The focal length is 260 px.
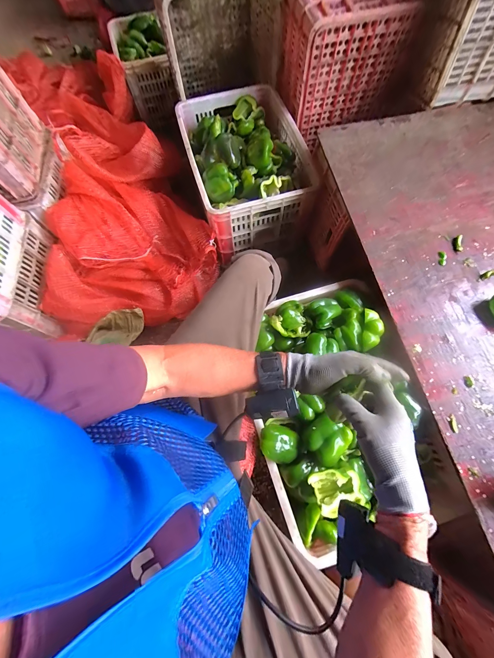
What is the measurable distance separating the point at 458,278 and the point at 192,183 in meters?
0.969

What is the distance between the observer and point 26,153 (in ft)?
2.676

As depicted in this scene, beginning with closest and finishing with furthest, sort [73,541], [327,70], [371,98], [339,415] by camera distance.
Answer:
[73,541] < [339,415] < [327,70] < [371,98]

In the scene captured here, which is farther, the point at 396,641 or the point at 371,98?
the point at 371,98

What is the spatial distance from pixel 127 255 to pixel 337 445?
33.62 inches

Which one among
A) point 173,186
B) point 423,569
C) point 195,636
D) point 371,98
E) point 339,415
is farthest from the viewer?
point 173,186

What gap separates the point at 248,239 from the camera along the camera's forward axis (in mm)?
887

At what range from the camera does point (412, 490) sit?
260mm

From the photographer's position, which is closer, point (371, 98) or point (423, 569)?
point (423, 569)

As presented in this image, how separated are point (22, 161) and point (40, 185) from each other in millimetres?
69

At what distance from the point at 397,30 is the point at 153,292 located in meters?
1.029

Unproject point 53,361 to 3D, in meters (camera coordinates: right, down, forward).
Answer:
(-0.148, 0.025, 0.197)

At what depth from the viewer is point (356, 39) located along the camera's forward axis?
2.297 feet

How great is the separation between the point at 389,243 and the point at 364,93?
611mm

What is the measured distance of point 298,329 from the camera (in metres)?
0.577

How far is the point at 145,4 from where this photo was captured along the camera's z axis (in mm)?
1148

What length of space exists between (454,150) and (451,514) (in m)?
0.876

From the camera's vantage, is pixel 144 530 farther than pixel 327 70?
No

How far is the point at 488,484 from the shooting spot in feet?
1.412

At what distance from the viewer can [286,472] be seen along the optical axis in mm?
504

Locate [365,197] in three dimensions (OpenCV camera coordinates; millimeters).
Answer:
(298, -332, 648)

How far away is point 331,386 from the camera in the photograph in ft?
1.202

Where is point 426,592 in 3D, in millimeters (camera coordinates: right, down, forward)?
(159, 234, 228)
